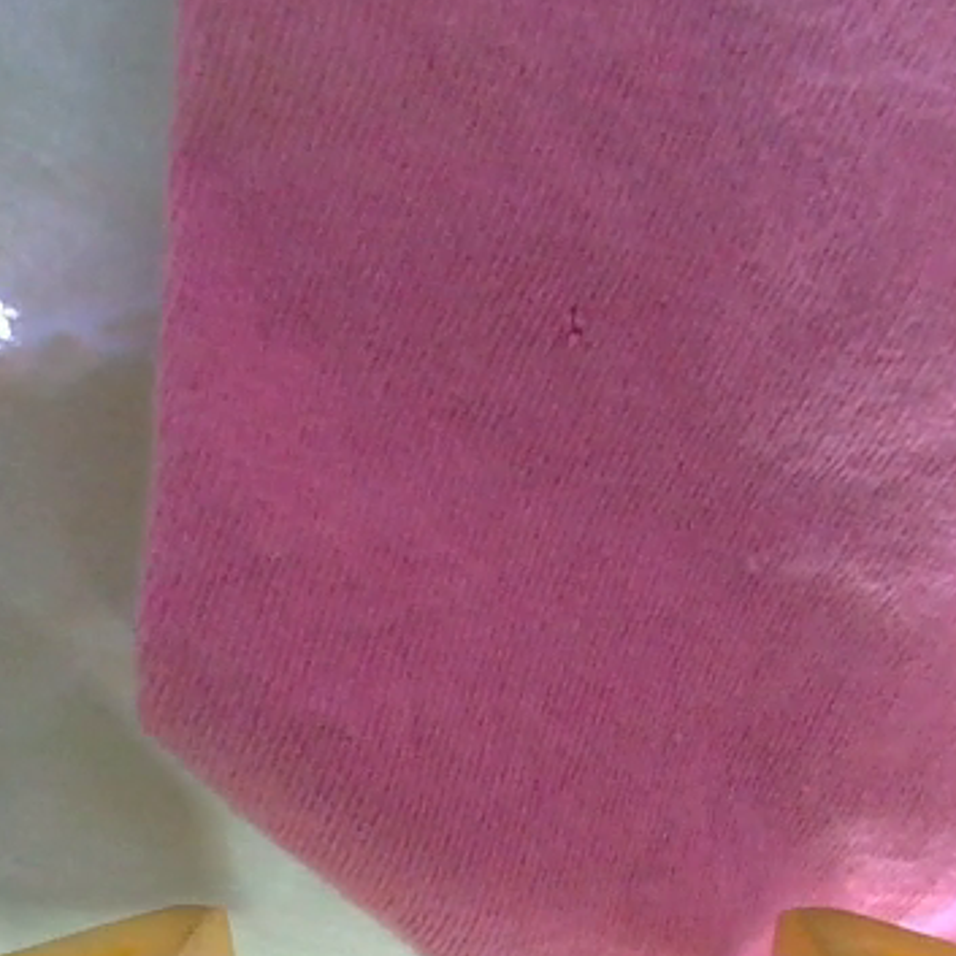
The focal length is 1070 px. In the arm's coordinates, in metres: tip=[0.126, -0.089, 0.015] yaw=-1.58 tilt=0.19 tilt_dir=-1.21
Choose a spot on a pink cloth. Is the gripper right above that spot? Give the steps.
Pink cloth: pixel (754, 467)
Where the gripper would land: (495, 876)
Error right in the picture ≈ 0.022 m
Error up in the picture ≈ 0.038 m
Picture right, in the arm's axes = (cos(yaw), sin(yaw)) = (cos(-1.58), sin(-1.58)) = (-0.009, -1.000)
Picture up, in the arm's axes = (-sin(yaw), cos(yaw)) = (1.000, -0.009)
Move = error right · picture right + error up · picture up = 0.022 · (-0.009, -1.000) + 0.038 · (1.000, -0.009) = (0.038, -0.022) m
Target = tip + move = (0.126, -0.089) + (0.038, -0.022) = (0.164, -0.111) m
Length of the move = √(0.038² + (-0.022)²) = 0.044 m
Lined up (within 0.02 m)? 0.044 ≥ 0.02, so no
